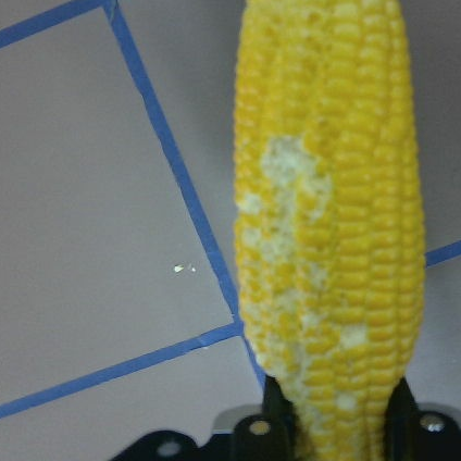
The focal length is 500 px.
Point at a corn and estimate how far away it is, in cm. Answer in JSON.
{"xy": [329, 222], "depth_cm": 11.6}
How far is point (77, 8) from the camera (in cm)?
32.0
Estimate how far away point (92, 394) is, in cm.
36.7
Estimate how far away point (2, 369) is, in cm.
36.4
